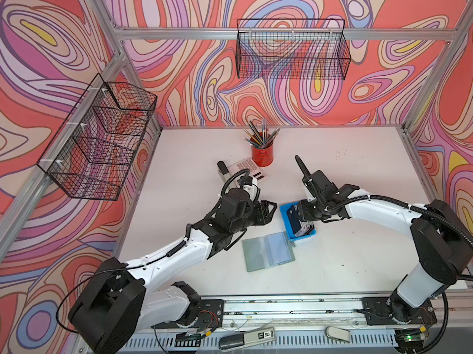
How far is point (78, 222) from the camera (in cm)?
76.2
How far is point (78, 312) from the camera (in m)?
0.422
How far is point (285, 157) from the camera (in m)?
1.132
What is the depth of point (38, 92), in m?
0.632
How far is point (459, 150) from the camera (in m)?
0.931
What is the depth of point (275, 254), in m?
0.850
